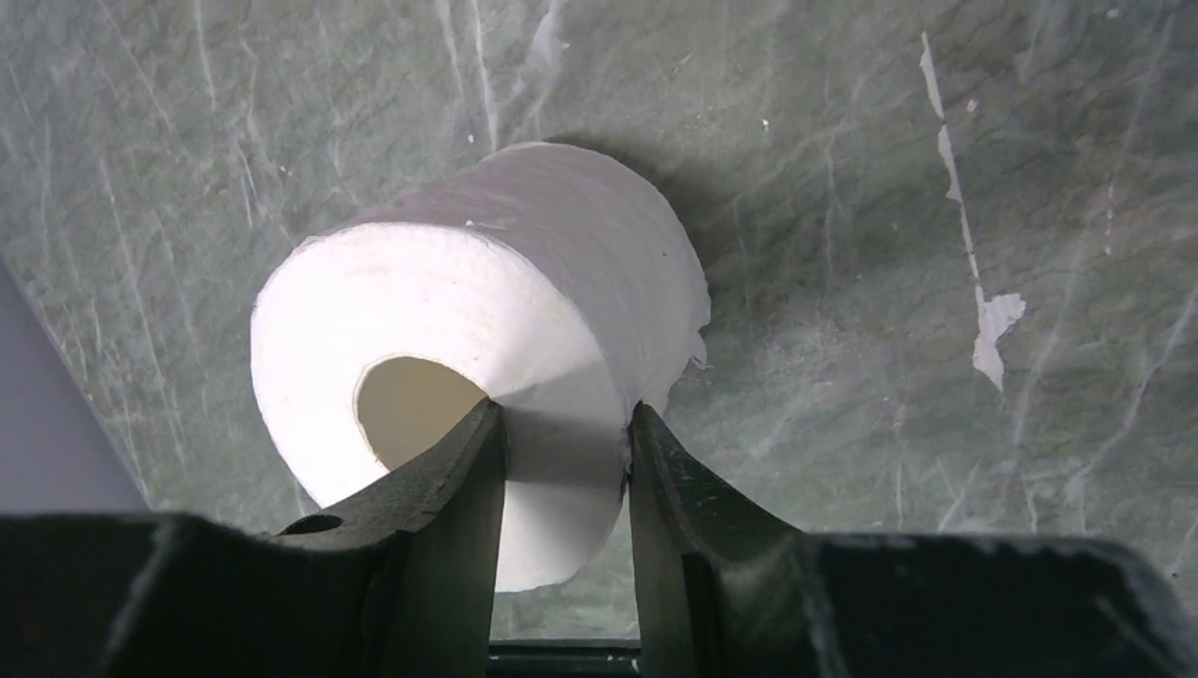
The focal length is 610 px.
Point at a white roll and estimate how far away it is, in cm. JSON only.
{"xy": [513, 281], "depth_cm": 12.1}
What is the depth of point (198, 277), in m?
0.322
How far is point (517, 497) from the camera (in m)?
0.146
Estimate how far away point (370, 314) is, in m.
0.134
